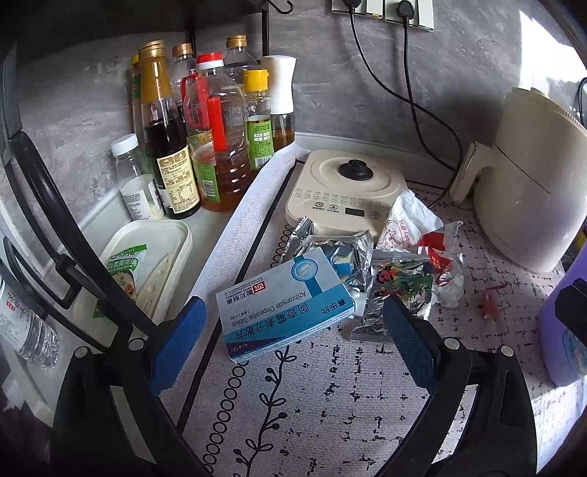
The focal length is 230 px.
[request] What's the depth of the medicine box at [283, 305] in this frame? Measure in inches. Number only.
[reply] 6.5
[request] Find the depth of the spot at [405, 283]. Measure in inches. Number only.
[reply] 7.3
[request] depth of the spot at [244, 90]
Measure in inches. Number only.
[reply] 10.5
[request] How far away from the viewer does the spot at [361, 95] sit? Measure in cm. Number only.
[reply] 33.6
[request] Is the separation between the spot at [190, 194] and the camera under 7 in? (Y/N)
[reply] N
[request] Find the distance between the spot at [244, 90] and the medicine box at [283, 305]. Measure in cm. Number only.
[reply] 28.5
